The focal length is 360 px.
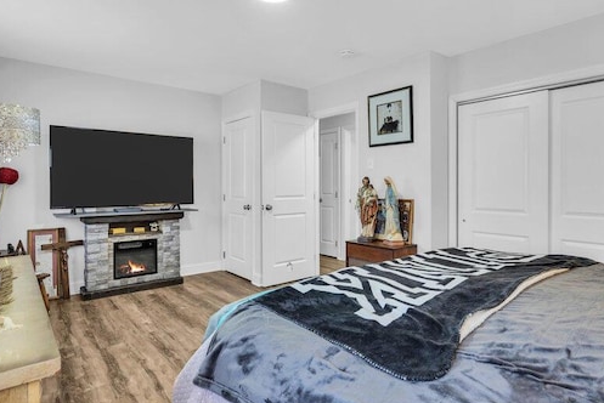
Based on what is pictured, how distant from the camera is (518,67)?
285 centimetres

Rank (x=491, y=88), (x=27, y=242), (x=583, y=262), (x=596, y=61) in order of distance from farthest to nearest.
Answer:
(x=27, y=242) → (x=491, y=88) → (x=596, y=61) → (x=583, y=262)

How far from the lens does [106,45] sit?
3166 mm

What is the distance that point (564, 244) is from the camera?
2737 millimetres

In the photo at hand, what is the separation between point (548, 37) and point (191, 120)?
394 cm

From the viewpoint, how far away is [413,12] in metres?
2.47

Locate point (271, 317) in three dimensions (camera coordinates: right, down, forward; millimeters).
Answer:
(-102, 394, 1276)

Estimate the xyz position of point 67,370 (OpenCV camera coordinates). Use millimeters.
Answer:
(-1514, 1091, 2482)

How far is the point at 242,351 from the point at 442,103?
2.94 m

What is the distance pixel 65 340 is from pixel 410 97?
3.49 meters

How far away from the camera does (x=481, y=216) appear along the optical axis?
10.4ft

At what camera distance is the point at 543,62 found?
2.71 metres

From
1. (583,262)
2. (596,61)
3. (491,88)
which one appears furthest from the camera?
(491,88)

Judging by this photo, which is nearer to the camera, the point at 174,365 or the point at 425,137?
the point at 174,365

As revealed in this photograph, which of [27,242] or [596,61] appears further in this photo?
[27,242]

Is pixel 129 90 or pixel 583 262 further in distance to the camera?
pixel 129 90

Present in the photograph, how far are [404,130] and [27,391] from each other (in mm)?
3117

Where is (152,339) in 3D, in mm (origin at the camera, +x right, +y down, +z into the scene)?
(-1157, 1065, 2943)

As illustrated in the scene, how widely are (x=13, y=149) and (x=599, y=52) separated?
3.93m

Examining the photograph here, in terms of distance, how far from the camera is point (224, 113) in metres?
4.93

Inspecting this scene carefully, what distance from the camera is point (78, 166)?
3891 millimetres

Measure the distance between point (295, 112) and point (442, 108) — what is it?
184cm

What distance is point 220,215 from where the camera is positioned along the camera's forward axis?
5.04 m
